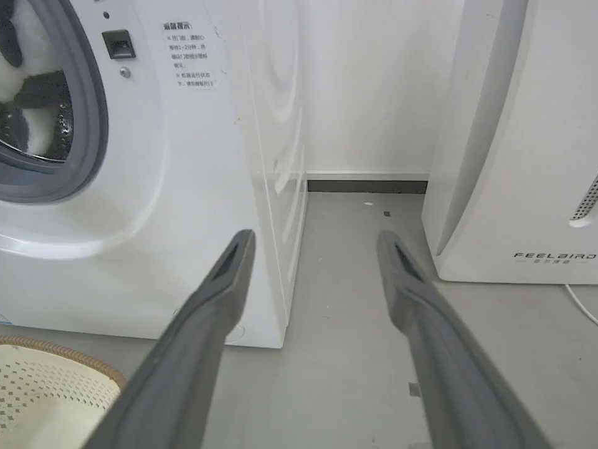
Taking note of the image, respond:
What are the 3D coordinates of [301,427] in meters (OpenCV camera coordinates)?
(0.003, 0.301, 0.453)

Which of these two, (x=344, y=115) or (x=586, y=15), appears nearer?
(x=586, y=15)

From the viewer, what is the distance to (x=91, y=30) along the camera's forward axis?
0.840 ft

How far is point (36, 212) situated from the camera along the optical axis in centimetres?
40.9

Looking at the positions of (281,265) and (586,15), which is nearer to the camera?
(586,15)

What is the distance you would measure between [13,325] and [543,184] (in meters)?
1.009

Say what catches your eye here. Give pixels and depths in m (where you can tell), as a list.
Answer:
- basket (38, 349): 0.422 m
- washing machine (180, 187): 0.324 m
- white slanted FEELBIRD appliance (555, 187): 0.437 m
- plush toy (0, 68)

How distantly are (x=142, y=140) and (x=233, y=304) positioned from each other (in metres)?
0.288

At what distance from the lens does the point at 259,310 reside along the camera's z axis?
454 mm

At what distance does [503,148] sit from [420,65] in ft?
1.178

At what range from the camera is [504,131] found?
1.303 feet

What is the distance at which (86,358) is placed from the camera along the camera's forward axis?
39.5cm

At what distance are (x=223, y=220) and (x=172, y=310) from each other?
8.73 inches

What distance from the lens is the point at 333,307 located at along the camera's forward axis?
2.014ft

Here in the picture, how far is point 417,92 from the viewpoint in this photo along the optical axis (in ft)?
2.321

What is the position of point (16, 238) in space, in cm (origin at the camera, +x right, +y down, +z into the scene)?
(-40.6, 2.0, 44.3)

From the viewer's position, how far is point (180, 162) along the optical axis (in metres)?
0.305

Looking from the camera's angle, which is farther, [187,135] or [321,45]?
[321,45]
